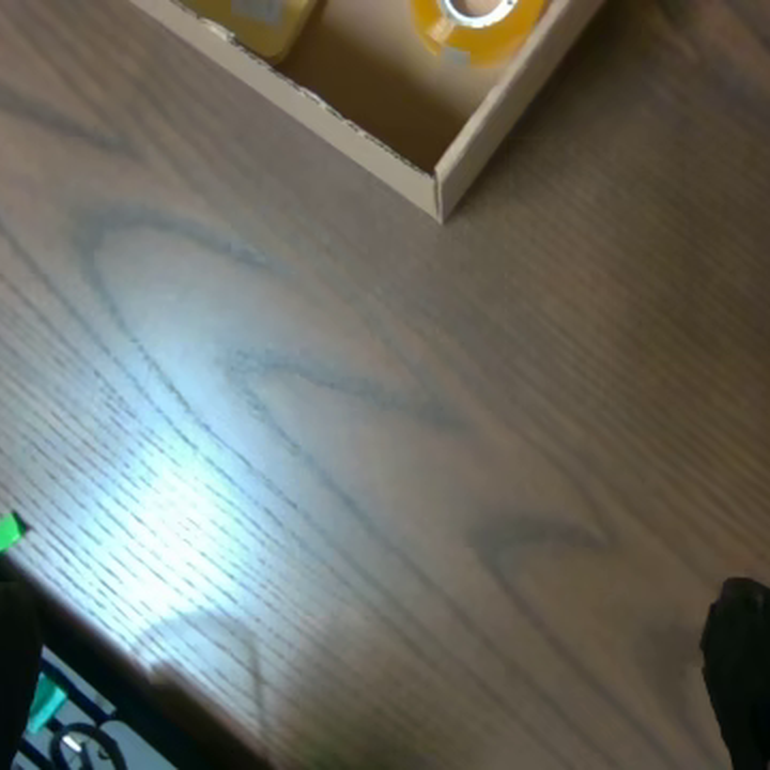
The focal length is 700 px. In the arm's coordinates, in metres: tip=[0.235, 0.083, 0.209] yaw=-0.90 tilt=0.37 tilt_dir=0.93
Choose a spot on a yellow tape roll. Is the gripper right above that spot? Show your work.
Yellow tape roll: pixel (480, 39)
Where the gripper would land: (413, 423)
Error right in the image ≈ 0.027 m
Error up in the image ≈ 0.159 m
Image right, in the arm's axes = (cos(yaw), sin(yaw)) = (cos(-0.90), sin(-0.90)) = (0.622, -0.783)
Image up, in the arm's axes = (-sin(yaw), cos(yaw)) = (0.783, 0.622)
Move = error right × image right + error up × image up = 0.027 × (0.622, -0.783) + 0.159 × (0.783, 0.622) = (0.141, 0.078) m
New position = tip + move = (0.235, 0.083) + (0.141, 0.078) = (0.376, 0.161) m
Distance to move = √(0.141² + 0.078²) = 0.161 m
Lined up (within 0.02 m)? 0.161 ≥ 0.02, so no
